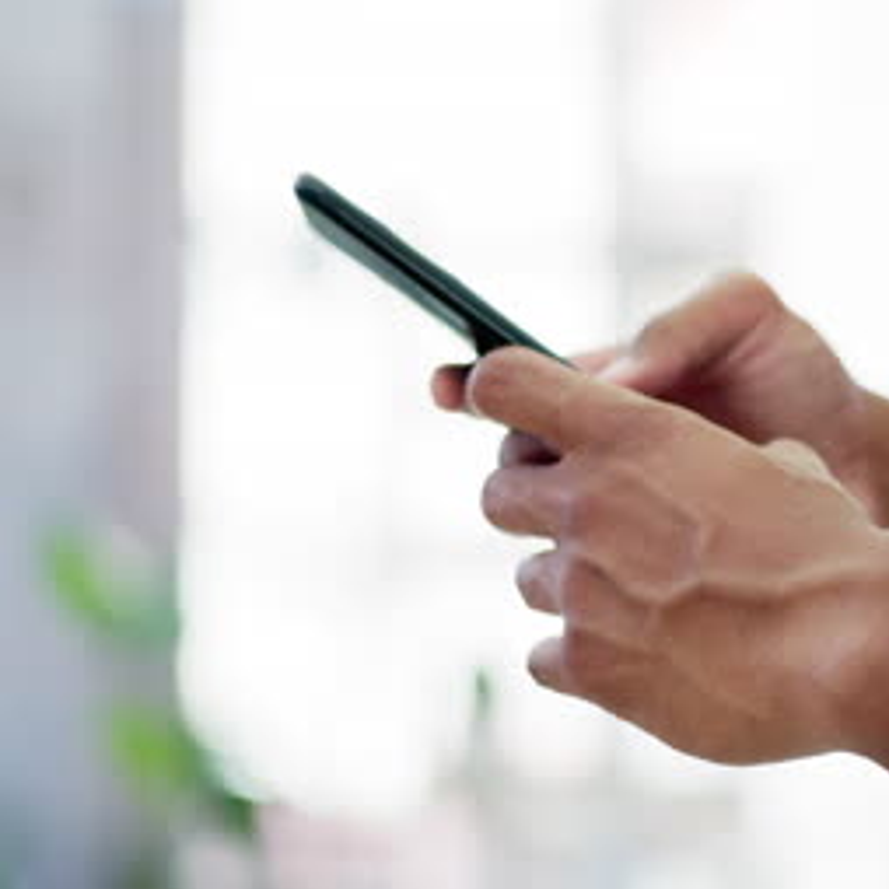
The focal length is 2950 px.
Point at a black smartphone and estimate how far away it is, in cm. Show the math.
Position in the image: (411, 271)
Opposite edges: (295, 187), (572, 365)
Size in the image = sqrt((572 - 295)**2 + (365 - 187)**2) = 329 px
Actual size ~ 10.8 cm
Depth = focal length * actual size / size in the image = 2950 * 10.8 / 329 = 96.8 cm
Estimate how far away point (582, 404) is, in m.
0.903
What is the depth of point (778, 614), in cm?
83.6
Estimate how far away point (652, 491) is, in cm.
87.4
